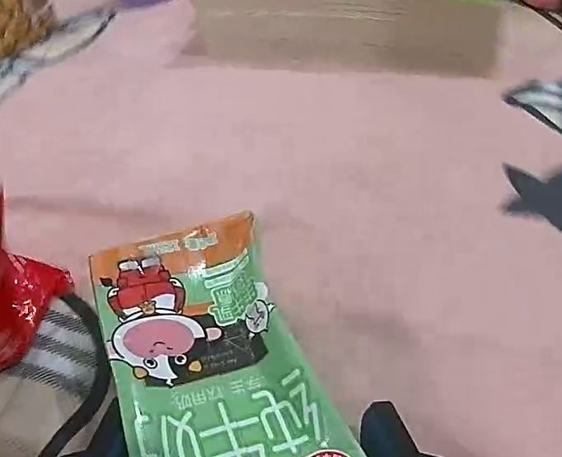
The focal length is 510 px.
1. Guess how far pixel (368, 438) is from the lens. Reply in plain English.
Estimated at 10.3 centimeters.
2. Guess how far pixel (225, 89) is from the lens. Reply in plain English.
Estimated at 26.8 centimeters.
3. Guess how far pixel (67, 64) is from the lens. Reply in plain English.
Estimated at 33.6 centimeters.
